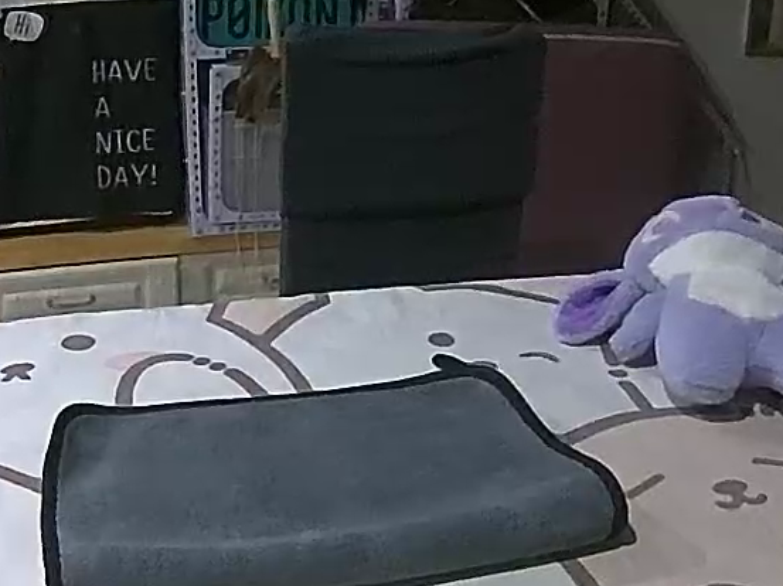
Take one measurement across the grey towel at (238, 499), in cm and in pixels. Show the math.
Real size ≈ 30.6 cm
Opposite edges: (41, 520), (596, 462)
Size in pixels = sqrt((596 - 41)^2 + (520 - 462)^2) = 558 px
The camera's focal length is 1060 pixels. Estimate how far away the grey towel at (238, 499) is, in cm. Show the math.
Distance from the camera = focal length * real size / size in pixels = 1060 * 30.6 / 558 = 58.1 cm
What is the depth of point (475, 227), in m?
1.532
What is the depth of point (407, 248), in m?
1.512
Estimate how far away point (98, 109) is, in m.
2.223
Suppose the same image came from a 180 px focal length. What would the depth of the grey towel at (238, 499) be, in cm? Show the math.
Distance from the camera = focal length * real size / size in pixels = 180 * 30.6 / 558 = 9.9 cm
